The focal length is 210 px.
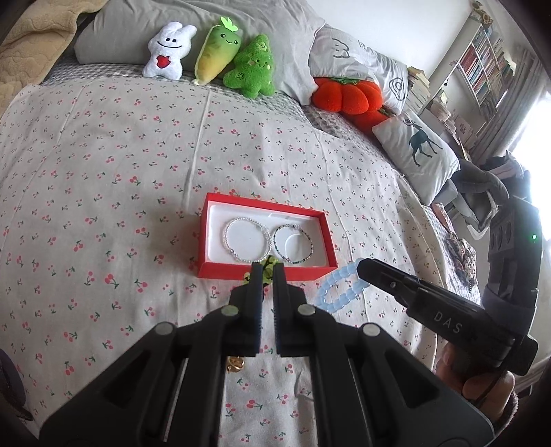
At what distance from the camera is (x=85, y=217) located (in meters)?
0.20

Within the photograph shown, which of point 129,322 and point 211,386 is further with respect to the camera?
point 129,322

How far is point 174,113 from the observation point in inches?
13.62

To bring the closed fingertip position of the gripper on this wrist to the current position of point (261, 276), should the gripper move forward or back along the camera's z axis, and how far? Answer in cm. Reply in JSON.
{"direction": "back", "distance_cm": 2.7}

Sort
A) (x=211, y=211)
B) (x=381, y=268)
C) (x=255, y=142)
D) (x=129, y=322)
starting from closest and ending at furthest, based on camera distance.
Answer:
(x=381, y=268)
(x=129, y=322)
(x=211, y=211)
(x=255, y=142)

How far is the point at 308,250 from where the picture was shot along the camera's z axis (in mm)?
295

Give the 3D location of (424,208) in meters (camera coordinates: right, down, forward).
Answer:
(0.596, -0.031, 0.634)

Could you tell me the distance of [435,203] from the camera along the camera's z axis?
0.72 metres

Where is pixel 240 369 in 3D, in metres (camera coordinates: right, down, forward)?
(-0.029, 0.174, 0.194)

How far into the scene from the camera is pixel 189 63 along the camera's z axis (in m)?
0.45

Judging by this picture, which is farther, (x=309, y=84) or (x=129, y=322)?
(x=309, y=84)

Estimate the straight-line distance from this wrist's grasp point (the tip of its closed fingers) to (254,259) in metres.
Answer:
0.13

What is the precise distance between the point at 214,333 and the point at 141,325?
0.580ft

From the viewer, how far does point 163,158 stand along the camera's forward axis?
0.31 m

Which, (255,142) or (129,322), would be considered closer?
(129,322)

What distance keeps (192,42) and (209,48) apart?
0.07 m

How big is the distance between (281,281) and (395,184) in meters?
0.65

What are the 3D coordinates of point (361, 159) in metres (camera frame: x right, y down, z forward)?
(0.276, -0.167, 0.554)

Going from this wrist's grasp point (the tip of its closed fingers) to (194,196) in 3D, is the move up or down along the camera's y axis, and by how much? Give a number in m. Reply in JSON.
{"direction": "up", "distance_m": 0.065}

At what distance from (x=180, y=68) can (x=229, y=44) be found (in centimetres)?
14.8

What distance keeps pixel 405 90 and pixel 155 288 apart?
1374 millimetres

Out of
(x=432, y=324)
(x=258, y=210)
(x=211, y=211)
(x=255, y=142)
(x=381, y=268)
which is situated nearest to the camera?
(x=432, y=324)

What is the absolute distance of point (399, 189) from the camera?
585 mm

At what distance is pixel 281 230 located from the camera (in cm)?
29.3

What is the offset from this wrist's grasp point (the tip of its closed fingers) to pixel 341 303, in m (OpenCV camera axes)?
(0.062, 0.037, 0.026)

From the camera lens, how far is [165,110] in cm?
33.8

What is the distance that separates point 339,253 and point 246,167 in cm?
22.9
